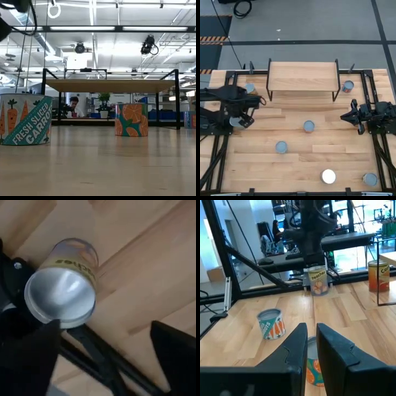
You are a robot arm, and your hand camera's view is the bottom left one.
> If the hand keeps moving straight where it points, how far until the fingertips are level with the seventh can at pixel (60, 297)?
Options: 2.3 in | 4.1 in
2.3 in
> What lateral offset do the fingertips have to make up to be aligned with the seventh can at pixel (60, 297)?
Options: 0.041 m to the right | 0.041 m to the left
0.041 m to the left
